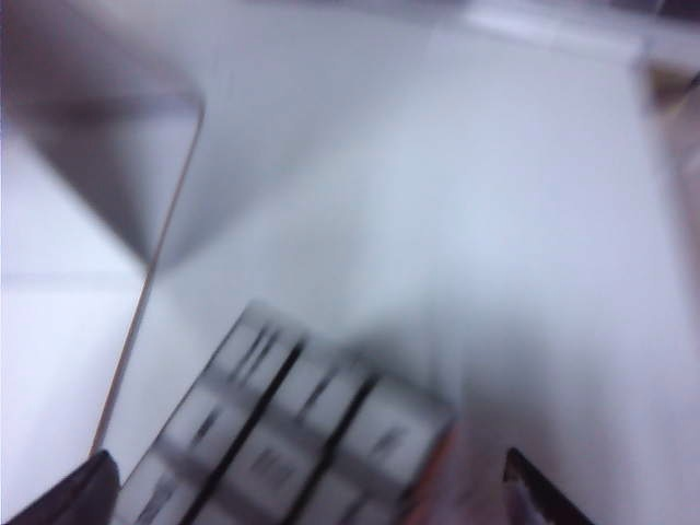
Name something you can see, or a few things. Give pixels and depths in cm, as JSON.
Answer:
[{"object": "cube", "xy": [284, 439], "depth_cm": 10.5}]

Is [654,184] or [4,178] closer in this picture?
[654,184]

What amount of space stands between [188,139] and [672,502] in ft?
0.756

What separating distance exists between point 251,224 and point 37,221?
0.109 metres

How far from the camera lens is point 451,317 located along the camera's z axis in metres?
0.170

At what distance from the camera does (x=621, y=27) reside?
214 millimetres

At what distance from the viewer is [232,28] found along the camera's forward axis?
27.4cm

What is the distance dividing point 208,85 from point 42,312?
0.434 feet

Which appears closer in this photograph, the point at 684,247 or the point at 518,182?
the point at 684,247

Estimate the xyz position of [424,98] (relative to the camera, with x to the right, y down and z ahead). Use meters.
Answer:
(0.030, -0.071, 0.220)

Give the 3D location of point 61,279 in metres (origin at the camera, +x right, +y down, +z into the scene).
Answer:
(-0.126, 0.008, 0.215)

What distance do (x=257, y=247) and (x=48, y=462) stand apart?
0.347ft

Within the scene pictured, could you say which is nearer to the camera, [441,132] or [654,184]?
[654,184]

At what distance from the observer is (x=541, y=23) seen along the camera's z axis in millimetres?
226

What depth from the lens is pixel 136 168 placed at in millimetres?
236

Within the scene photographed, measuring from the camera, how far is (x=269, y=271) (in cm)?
19.4

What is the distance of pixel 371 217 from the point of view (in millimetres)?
196

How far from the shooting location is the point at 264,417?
10.8 centimetres
